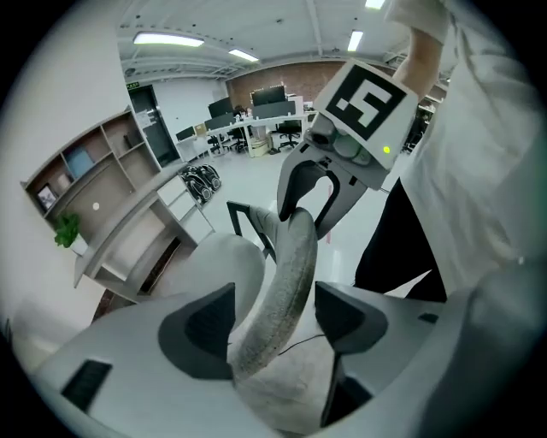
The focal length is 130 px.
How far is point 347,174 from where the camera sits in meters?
0.129

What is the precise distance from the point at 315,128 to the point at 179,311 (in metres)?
0.177

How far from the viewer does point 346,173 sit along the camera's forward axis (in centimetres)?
12.9

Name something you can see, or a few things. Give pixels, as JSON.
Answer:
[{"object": "wooden desk", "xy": [128, 230]}, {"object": "backrest", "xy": [291, 275]}]

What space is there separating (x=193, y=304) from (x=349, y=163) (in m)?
0.175

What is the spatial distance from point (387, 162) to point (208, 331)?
0.555 feet

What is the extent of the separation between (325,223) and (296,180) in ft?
0.236

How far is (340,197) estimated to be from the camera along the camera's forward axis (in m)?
0.137

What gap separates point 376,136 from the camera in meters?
0.077

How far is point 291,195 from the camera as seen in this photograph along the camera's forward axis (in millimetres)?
177

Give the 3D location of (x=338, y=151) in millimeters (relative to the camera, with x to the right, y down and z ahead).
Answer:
(70, -72, 119)

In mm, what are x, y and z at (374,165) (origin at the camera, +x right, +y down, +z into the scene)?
(104, -55, 107)

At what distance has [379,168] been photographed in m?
0.105

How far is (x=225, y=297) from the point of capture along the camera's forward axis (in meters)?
0.066

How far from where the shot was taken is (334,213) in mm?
143
